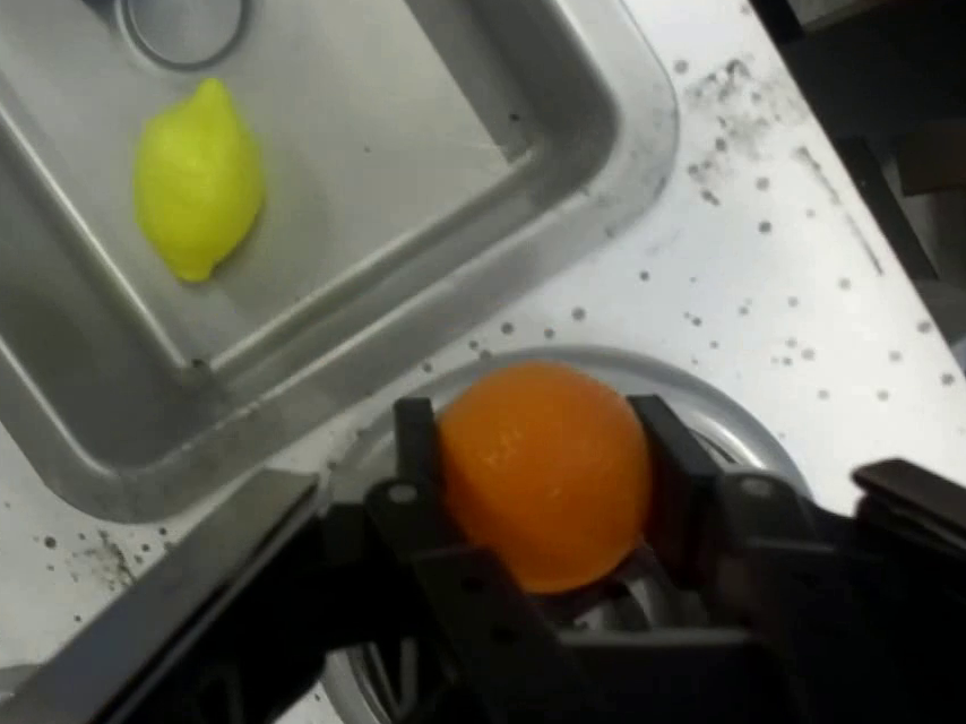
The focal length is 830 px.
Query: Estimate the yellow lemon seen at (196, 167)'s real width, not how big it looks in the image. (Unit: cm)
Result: 4.5
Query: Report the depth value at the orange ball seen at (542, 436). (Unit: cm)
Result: 14.9
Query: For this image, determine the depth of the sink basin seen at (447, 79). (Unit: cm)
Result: 25.5
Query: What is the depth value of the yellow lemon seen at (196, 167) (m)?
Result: 0.236
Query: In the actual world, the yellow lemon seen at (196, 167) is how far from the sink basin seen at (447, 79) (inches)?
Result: 3.2
